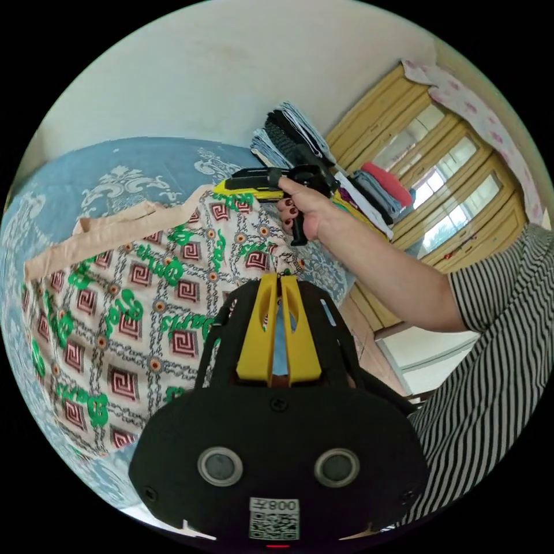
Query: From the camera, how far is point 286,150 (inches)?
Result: about 28.4 in
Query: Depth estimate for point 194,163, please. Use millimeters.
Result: about 492 mm
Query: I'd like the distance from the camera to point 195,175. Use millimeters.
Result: about 457 mm
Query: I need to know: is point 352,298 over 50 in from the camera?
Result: yes
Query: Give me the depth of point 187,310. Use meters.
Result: about 0.248 m
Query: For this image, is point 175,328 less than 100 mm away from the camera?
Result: no
